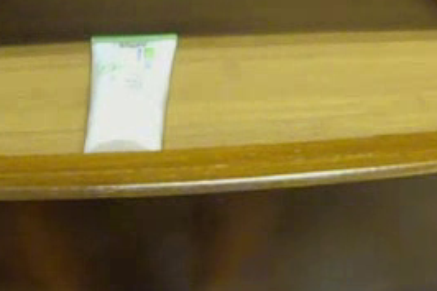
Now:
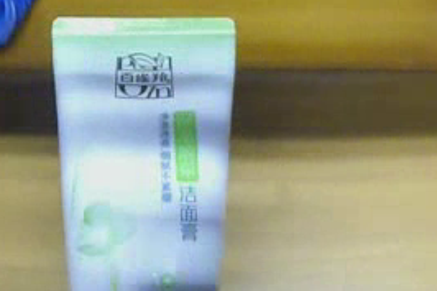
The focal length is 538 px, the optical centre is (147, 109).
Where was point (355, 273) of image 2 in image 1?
[315, 120]
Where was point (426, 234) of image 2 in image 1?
[376, 92]
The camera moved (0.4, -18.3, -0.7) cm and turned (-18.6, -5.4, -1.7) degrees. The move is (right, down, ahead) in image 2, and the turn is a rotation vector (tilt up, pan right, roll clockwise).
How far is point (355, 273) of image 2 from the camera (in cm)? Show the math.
Match in image 1: (315, 120)
Lens distortion: too large to triangulate
Depth ≈ 26.8 cm
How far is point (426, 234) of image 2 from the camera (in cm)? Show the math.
Match in image 1: (376, 92)
Lens distortion: too large to triangulate
Depth ≈ 27.4 cm
